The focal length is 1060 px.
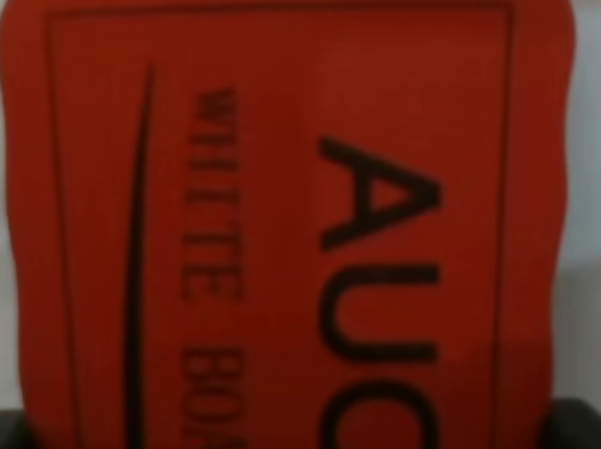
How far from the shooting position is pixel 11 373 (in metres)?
0.142

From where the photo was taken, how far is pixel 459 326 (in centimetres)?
11.0

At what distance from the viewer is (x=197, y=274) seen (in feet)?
0.353

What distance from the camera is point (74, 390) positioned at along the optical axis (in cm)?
11.0

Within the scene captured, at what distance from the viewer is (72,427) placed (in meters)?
0.111

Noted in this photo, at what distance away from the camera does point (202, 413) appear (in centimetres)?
11.2

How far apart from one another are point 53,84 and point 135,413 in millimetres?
35

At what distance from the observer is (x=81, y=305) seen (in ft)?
0.355

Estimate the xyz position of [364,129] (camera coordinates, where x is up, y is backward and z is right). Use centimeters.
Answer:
(0.9, -10.5, 0.6)

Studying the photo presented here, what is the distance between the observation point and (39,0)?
0.101 m

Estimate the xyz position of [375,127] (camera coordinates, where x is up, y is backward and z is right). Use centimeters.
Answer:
(1.0, -10.5, 0.7)

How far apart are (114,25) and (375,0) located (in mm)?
25

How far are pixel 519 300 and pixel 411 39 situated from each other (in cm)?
2.9

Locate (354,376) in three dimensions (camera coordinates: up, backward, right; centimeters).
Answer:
(-1.6, -11.1, 0.6)

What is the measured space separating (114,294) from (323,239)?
2.2cm

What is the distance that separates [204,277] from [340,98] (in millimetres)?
23

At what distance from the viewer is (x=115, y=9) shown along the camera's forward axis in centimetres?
10.1

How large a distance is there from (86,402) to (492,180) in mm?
48
